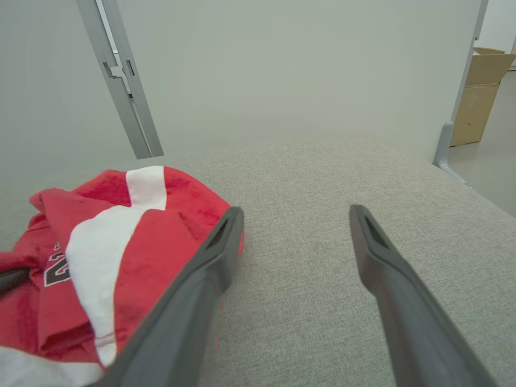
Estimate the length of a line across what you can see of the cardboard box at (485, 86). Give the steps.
True size ≈ 45.7 cm
Edges: (470, 142), (495, 50)
Apparent size = √((495 − 470)² + (142 − 50)²) = 95 px
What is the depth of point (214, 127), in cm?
75.9
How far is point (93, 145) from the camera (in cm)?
70.8
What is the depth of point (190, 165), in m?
0.42
